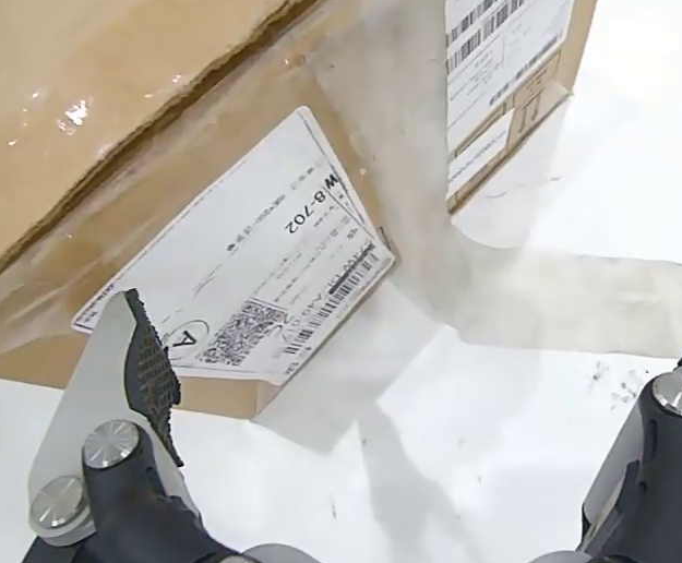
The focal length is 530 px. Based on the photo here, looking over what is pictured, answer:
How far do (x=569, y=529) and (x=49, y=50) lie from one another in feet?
0.76

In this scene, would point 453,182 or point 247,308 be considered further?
point 453,182

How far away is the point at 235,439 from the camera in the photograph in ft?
0.83

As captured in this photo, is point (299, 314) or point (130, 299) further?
point (299, 314)

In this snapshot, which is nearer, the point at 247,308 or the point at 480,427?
the point at 247,308

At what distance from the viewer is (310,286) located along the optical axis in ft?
0.67

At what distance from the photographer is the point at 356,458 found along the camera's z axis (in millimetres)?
237

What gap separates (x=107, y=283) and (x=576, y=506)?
0.625 ft

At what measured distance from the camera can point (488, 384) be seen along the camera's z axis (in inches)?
9.17

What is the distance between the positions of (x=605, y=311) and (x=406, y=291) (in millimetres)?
94

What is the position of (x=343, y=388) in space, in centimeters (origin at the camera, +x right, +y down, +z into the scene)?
(-0.1, 5.0, 24.8)

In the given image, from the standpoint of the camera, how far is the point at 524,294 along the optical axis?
24.1cm

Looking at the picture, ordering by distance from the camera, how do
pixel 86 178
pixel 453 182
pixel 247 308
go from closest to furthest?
pixel 86 178 → pixel 247 308 → pixel 453 182

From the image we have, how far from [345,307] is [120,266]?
0.12 metres

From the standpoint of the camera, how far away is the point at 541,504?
8.37 inches

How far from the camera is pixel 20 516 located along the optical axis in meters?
0.27

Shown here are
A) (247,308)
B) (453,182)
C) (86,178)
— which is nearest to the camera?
(86,178)

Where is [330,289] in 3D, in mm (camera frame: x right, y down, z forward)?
(-7, 4, 216)

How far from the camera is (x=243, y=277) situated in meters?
0.17

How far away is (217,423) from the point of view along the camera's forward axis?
0.840 feet

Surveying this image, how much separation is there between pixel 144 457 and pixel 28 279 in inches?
1.98

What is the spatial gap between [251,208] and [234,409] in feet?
0.38

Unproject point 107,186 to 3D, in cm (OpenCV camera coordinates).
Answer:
(-4.6, -1.9, 11.3)
